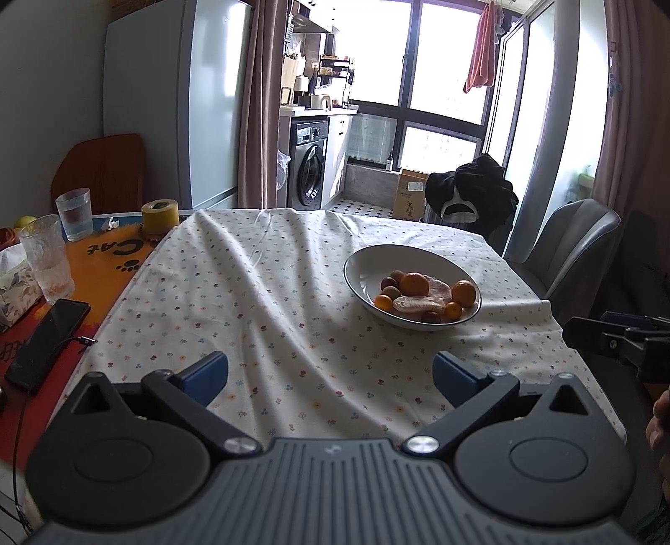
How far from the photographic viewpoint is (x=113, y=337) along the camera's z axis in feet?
1.044

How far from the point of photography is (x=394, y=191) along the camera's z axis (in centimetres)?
284.7

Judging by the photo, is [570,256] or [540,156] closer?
[570,256]

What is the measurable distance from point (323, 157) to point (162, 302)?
2092 millimetres

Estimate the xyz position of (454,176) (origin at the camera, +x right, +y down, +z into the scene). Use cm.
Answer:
(60.4, -50.2, 138.2)

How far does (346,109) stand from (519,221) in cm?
181.3

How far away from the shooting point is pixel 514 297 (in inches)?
19.72

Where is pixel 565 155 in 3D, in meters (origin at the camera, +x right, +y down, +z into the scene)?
(1.084, -0.573, 1.050)

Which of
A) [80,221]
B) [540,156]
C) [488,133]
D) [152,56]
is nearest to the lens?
[80,221]

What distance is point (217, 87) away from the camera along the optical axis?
0.968m

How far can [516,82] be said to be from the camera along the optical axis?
150.6cm

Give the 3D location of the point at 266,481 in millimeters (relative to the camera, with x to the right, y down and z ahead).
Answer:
(-12, 37, 48)

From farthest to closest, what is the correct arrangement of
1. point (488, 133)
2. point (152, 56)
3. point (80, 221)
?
point (488, 133)
point (152, 56)
point (80, 221)

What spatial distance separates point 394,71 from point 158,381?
3.173 metres

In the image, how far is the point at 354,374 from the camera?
33.3 cm

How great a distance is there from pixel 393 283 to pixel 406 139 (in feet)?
9.138

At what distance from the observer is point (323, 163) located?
2273 millimetres

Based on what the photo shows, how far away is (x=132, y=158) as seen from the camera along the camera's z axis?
3.029 feet

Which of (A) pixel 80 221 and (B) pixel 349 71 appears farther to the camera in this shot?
(B) pixel 349 71

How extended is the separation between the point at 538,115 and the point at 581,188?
545mm

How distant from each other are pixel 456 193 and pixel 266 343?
1265 millimetres

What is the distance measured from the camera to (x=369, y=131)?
2.873m

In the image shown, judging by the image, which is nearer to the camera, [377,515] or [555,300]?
[377,515]
